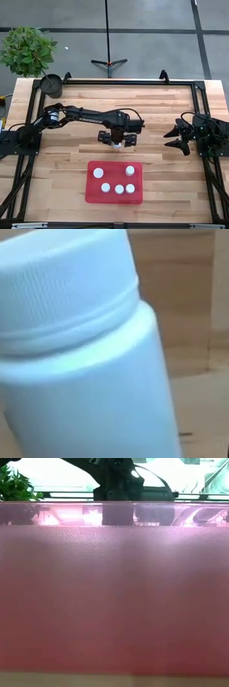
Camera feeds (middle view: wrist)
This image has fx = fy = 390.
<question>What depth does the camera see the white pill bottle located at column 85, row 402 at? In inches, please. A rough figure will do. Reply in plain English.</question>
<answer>The distance from the camera to the white pill bottle located at column 85, row 402 is 3 in.</answer>
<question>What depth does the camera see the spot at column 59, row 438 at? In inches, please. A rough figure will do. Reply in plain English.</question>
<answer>The distance from the camera to the spot at column 59, row 438 is 3 in.</answer>
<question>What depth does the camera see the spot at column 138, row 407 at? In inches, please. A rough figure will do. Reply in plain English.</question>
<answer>The distance from the camera to the spot at column 138, row 407 is 3 in.</answer>
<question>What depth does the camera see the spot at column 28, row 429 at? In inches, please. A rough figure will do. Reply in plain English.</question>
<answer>The distance from the camera to the spot at column 28, row 429 is 3 in.</answer>
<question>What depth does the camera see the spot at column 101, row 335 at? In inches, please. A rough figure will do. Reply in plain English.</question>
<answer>The distance from the camera to the spot at column 101, row 335 is 3 in.</answer>
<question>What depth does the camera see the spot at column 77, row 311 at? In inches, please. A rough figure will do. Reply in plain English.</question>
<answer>The distance from the camera to the spot at column 77, row 311 is 3 in.</answer>
